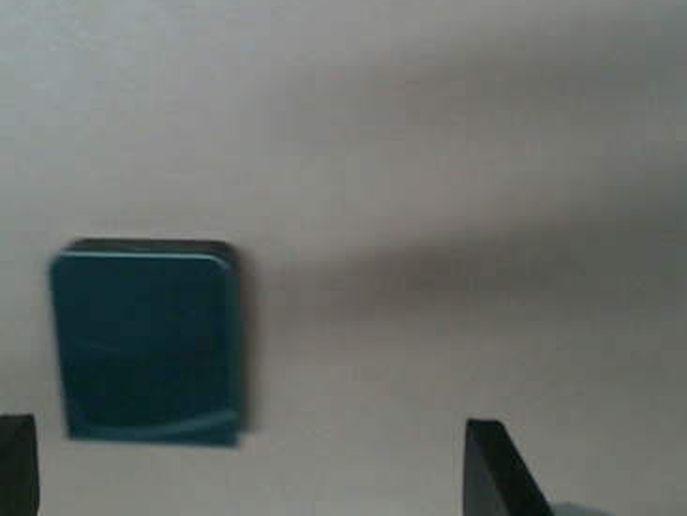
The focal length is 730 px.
Query: Does the small flat black phone appear on the right-hand side relative to the gripper? Return JSON.
Result: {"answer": false}
Query: How far must the jaws travel forward to reach the level of the small flat black phone? I need it in centimetres. Return JSON.
Result: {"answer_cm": 11.4}
